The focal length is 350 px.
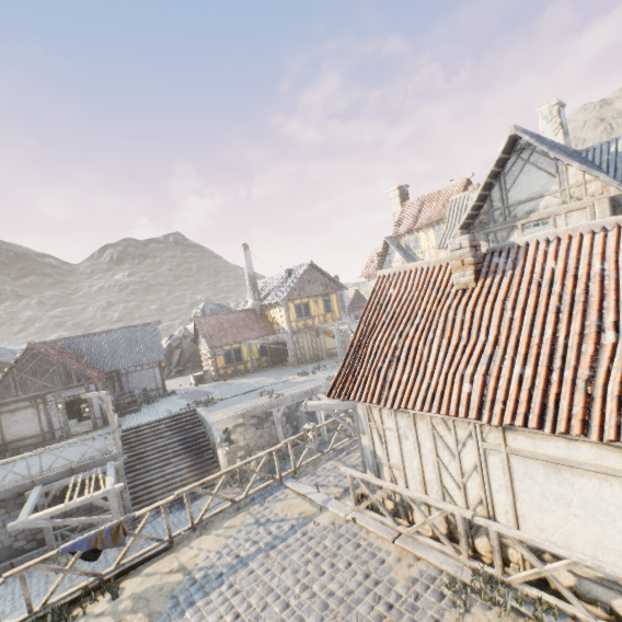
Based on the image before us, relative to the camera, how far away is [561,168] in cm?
1194

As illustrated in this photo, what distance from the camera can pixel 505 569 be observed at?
6337mm

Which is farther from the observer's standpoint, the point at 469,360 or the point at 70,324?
the point at 70,324

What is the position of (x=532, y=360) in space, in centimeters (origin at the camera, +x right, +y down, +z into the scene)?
(382, 88, 617)

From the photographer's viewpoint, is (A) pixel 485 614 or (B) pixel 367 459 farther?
(B) pixel 367 459

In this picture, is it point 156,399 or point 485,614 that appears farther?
point 156,399

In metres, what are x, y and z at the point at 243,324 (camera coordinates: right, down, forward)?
(-6.48, 1.40, 33.12)

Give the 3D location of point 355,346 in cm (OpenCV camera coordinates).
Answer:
(121, 102, 973)

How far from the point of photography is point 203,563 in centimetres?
787

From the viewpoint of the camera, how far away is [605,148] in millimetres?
15840

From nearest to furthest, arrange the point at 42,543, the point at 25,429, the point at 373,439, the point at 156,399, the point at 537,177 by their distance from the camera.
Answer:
the point at 373,439 → the point at 537,177 → the point at 42,543 → the point at 25,429 → the point at 156,399

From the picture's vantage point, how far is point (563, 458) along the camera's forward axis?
5424mm

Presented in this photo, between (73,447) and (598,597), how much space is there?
2180cm

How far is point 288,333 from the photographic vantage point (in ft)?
102

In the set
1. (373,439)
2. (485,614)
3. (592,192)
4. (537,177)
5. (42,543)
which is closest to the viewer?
(485,614)

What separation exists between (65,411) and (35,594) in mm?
10245

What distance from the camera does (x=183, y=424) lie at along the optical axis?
21.0m

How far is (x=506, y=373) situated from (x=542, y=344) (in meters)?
0.79

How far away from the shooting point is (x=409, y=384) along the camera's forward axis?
7693 mm

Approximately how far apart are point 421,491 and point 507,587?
2033mm

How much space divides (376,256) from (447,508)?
33.5 meters

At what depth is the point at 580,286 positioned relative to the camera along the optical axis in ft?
21.2

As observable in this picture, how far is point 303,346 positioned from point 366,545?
78.7 ft
